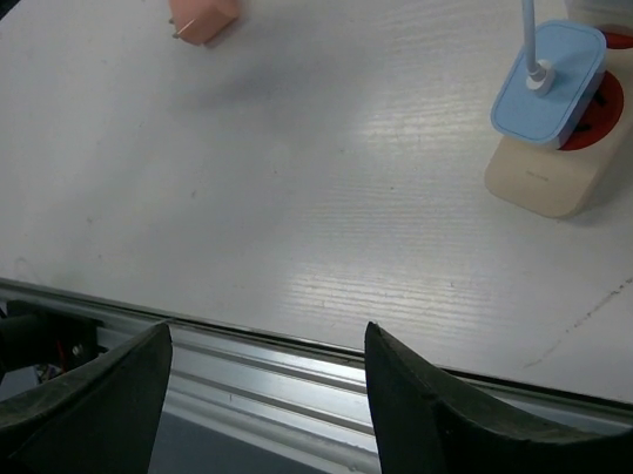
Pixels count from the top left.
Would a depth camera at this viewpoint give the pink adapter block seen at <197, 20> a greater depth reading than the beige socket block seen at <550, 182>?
yes
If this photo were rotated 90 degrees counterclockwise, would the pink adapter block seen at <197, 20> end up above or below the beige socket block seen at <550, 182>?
below
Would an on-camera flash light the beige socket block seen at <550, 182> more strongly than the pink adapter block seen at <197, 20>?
yes
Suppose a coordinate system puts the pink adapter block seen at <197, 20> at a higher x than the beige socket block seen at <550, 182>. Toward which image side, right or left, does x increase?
left
